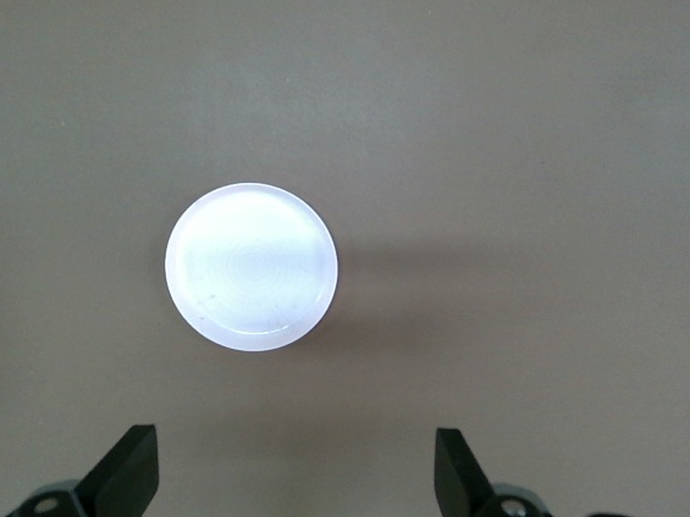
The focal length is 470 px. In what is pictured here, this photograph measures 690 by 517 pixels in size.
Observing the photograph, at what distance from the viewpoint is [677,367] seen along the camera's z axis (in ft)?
1.837

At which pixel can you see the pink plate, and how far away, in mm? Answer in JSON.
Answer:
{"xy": [253, 268], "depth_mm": 518}

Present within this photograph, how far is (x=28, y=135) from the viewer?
1.598ft

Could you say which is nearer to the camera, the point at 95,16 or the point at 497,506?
the point at 497,506

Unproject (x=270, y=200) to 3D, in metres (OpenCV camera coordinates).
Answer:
(-0.079, -0.061, 0.502)

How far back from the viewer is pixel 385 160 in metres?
0.509

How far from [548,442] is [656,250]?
25.5cm

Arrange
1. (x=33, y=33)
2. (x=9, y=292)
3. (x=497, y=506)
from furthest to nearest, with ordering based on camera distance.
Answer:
1. (x=9, y=292)
2. (x=33, y=33)
3. (x=497, y=506)

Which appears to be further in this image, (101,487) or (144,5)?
(144,5)

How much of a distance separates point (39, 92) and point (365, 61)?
340 millimetres

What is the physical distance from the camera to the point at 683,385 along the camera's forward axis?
0.563 meters

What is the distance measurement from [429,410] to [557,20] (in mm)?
446

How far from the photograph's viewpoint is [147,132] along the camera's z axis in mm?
492

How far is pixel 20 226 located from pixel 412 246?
0.429m

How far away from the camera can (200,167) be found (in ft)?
1.644

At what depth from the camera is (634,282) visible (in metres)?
0.543

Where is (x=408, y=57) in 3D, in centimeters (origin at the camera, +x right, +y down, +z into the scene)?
(6.5, -20.8, 49.2)

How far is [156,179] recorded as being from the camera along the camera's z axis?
501mm
